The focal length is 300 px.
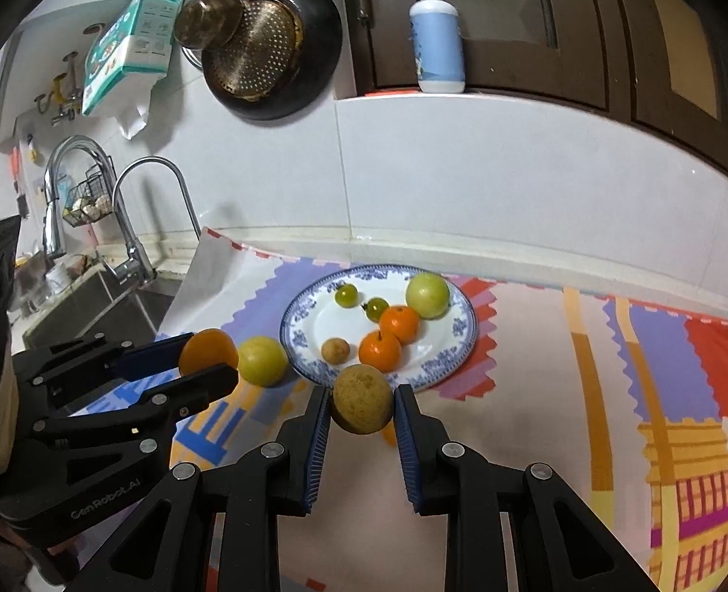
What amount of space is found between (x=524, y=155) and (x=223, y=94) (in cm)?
40.2

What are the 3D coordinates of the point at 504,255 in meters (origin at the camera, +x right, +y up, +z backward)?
(0.183, 0.055, -0.360)

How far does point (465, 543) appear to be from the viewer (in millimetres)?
42

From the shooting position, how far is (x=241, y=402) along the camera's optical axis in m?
0.26

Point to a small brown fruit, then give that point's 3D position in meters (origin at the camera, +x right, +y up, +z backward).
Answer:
(334, 350), at (-0.028, -0.052, -0.279)

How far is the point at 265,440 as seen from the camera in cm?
22.5

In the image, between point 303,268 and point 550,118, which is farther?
point 303,268

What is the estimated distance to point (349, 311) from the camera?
35.9 centimetres

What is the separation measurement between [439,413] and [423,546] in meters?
0.12

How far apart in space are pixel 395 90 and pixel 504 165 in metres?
0.18

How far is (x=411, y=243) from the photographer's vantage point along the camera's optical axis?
40.5 cm

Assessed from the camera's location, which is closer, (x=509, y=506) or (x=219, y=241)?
(x=509, y=506)

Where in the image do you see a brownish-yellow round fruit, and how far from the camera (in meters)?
(362, 399), 0.104 meters

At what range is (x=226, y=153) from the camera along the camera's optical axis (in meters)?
0.42

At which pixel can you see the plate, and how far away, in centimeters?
[462,336], 29.2 centimeters

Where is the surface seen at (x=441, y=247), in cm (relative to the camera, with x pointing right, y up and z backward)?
(10.3, 6.5, -38.8)

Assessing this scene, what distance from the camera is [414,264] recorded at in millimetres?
409

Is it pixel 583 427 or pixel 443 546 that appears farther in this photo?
pixel 583 427

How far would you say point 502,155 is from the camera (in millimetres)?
297

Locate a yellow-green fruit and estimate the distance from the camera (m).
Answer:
(261, 360), 0.255 m

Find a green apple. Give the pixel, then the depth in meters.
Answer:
[426, 296], 0.313 meters

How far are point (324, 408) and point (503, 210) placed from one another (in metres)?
0.34
